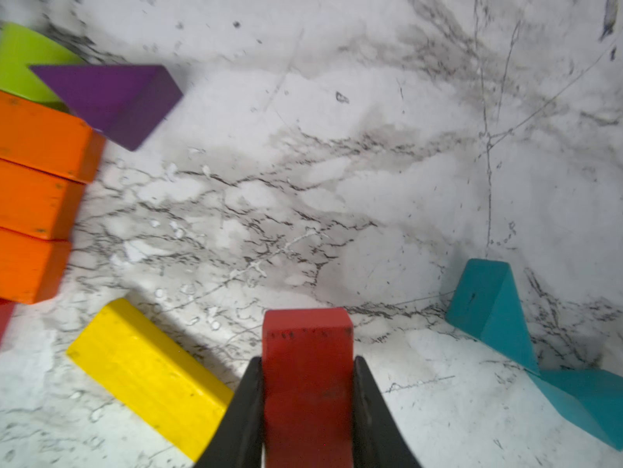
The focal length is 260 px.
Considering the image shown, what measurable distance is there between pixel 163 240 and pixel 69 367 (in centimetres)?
7.8

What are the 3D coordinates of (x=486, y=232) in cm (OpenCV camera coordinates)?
(11.1, -0.1, 16.9)

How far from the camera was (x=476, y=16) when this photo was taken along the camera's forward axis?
0.169 m

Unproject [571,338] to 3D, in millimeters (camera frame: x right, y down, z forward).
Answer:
(170, 64, 175)

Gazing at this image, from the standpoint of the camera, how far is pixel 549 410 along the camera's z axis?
17.3cm

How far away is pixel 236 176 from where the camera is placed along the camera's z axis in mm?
149

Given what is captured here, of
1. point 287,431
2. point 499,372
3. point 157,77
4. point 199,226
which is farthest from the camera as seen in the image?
point 499,372

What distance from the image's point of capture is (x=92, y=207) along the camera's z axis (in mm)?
140

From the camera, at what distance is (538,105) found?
17.4cm

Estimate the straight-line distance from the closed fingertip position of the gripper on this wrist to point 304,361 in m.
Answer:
0.015

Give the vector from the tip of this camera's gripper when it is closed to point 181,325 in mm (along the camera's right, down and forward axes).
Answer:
(-72, -1, 49)

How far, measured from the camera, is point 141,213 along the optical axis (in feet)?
0.469

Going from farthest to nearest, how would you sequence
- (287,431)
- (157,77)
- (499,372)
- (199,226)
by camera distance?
1. (499,372)
2. (199,226)
3. (157,77)
4. (287,431)

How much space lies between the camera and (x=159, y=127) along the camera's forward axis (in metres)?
0.144

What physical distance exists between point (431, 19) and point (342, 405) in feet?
0.681

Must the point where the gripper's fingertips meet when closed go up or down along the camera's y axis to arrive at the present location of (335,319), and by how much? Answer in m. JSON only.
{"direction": "up", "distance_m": 0.021}

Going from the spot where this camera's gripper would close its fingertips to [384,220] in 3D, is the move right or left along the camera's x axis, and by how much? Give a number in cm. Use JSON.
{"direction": "right", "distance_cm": 4.5}

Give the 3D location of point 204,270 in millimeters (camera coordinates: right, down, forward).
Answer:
(-60, 19, 147)

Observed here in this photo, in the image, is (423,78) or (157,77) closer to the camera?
(157,77)

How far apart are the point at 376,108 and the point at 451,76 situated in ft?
0.181

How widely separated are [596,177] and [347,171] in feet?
0.569

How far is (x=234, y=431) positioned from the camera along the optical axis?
64 mm

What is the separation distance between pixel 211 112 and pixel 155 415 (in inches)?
5.95

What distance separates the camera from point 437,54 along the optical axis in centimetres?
16.6

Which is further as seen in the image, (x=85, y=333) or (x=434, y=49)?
(x=434, y=49)

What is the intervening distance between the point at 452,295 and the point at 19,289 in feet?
0.759

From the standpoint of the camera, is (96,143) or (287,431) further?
(96,143)
